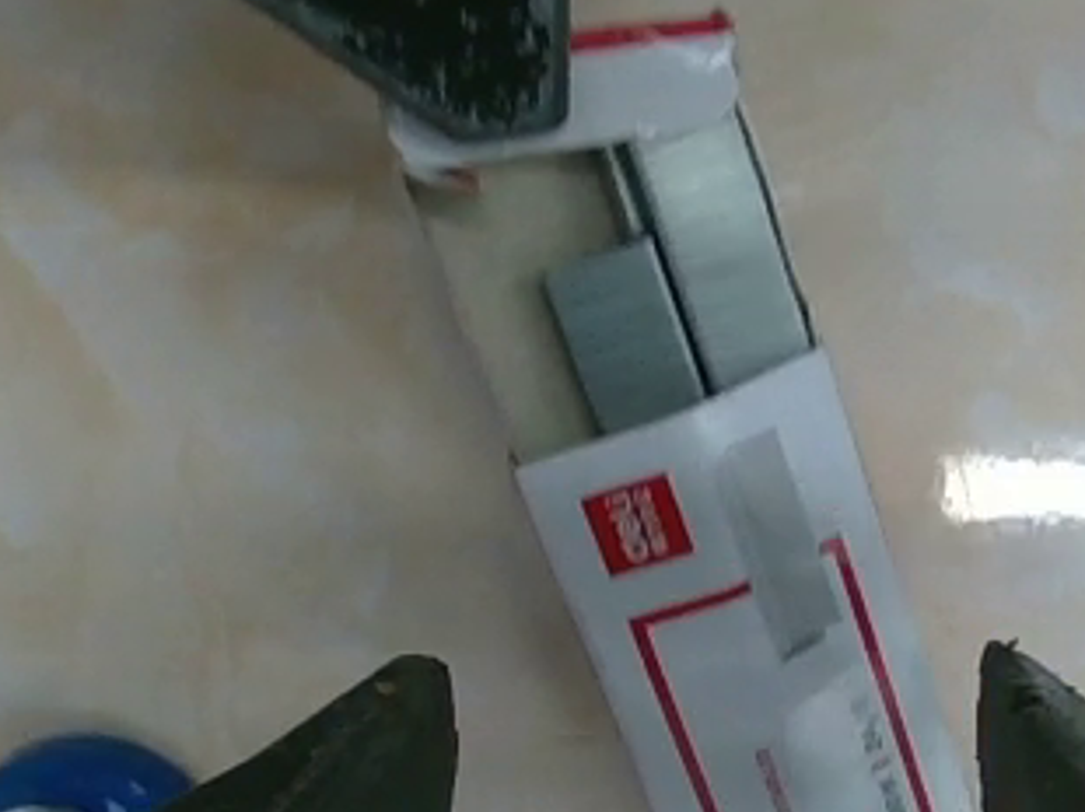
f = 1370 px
1. If you measured the grey staple strip seen at [631, 362] with a tape, what would you get along its longest side?
About 1.9 cm
2. Is the grey staple strip seen at [631, 362] more than 2.3 cm wide, edge to edge? (Y/N)
N
